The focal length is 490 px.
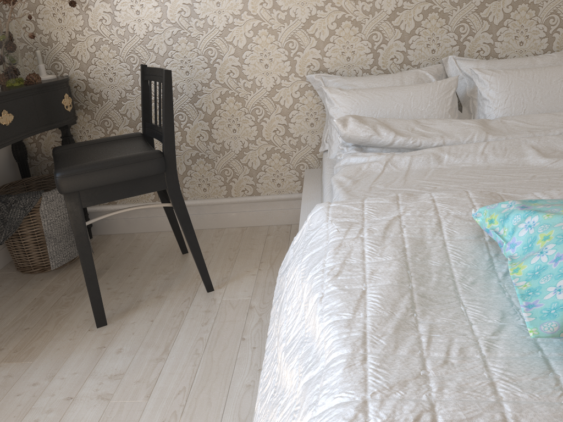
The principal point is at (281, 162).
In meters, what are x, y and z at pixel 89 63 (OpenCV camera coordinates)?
(-0.90, -0.46, 2.27)

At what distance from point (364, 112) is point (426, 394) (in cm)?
137

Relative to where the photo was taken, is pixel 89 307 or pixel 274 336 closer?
pixel 274 336

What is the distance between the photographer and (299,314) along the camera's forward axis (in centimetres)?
95

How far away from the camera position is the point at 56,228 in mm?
2098

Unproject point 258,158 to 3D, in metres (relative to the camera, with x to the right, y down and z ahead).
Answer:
(-0.11, -0.02, 2.35)

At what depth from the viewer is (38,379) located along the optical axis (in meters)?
1.48

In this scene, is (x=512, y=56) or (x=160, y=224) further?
(x=160, y=224)

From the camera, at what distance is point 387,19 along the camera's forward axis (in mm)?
2113

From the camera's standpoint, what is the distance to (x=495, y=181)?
1.39m

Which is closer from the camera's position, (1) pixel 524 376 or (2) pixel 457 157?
(1) pixel 524 376

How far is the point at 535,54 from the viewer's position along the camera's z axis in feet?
6.92

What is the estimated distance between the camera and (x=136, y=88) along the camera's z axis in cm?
229

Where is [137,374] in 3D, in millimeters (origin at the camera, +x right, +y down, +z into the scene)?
(-433, 640, 1462)

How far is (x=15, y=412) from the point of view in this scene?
1359mm

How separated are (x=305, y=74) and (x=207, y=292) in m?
1.04

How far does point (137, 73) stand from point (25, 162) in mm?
727

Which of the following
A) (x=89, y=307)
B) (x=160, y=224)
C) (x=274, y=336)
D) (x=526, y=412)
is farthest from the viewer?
(x=160, y=224)

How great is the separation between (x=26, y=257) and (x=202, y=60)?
1.17m

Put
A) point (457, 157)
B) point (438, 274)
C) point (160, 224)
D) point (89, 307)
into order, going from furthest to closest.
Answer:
point (160, 224)
point (89, 307)
point (457, 157)
point (438, 274)

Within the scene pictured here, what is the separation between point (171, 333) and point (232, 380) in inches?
13.3

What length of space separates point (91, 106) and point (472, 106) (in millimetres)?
1734

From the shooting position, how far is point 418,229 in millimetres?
1006
